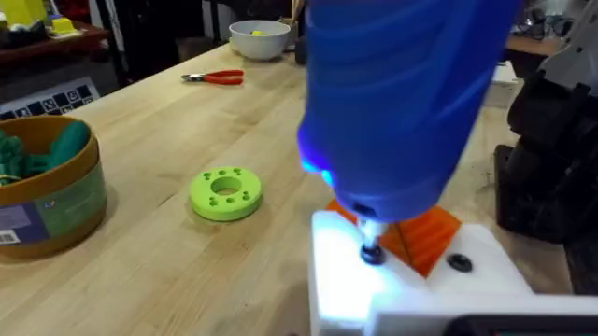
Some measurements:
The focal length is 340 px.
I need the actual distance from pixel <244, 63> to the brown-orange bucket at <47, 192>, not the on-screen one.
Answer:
Approximately 61.3 cm.
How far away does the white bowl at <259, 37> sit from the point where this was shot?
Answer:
Its depth is about 79.4 cm.
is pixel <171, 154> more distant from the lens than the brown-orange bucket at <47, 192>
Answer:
yes
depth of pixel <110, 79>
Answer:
It's about 179.0 cm away.
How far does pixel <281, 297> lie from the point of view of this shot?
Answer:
About 32.3 cm from the camera.
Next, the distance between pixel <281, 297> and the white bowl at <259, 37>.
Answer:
It's about 64.3 cm.
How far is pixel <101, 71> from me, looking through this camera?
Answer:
The camera is 174.1 cm from pixel <101, 71>.
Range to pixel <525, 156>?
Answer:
42.0 cm from the camera.
